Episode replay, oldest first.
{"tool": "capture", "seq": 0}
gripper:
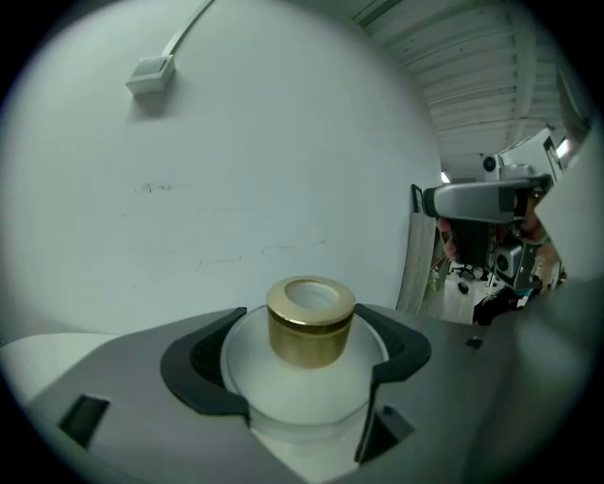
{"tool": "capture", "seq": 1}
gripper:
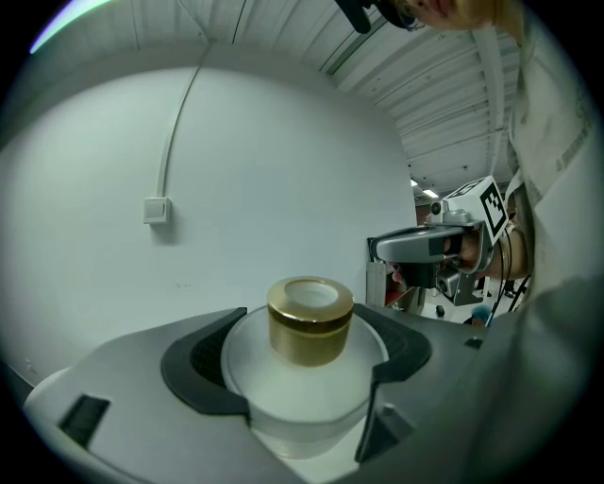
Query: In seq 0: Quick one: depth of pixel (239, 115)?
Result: 23.0 centimetres
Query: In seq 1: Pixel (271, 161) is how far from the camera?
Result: 56.2 centimetres
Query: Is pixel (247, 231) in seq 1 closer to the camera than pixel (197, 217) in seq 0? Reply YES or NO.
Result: NO
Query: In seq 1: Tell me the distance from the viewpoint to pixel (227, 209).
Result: 48.6 centimetres
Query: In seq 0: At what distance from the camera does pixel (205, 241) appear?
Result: 24.5 centimetres
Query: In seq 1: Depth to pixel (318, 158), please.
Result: 67.8 centimetres
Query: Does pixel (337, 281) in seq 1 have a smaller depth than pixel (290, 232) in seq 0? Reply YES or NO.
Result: NO
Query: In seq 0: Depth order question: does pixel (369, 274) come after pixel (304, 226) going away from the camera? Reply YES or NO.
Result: YES
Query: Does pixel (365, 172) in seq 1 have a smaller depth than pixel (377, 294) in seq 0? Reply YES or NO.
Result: NO
